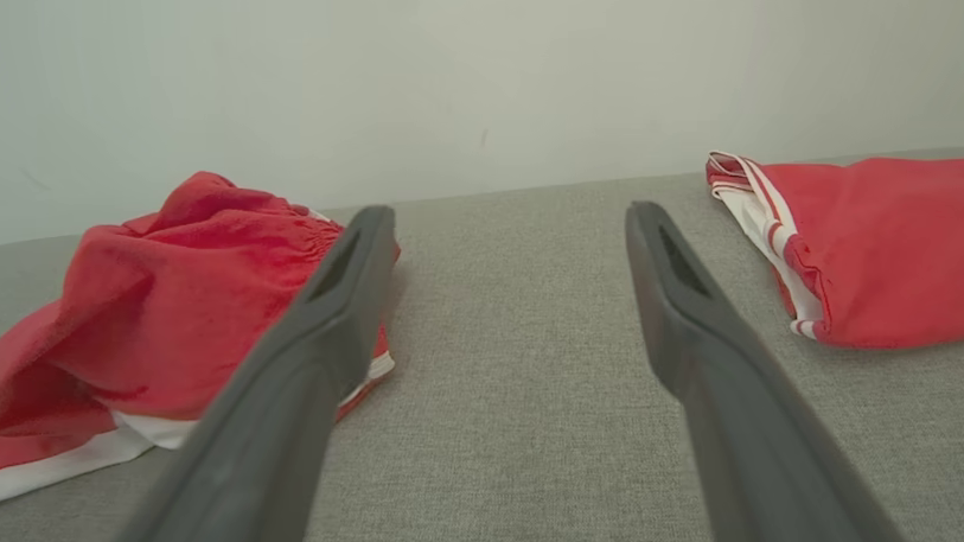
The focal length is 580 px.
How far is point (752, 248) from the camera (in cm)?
35.2
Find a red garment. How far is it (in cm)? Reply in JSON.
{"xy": [116, 361], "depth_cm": 23.6}
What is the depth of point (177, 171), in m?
0.70
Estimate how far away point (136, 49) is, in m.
0.65
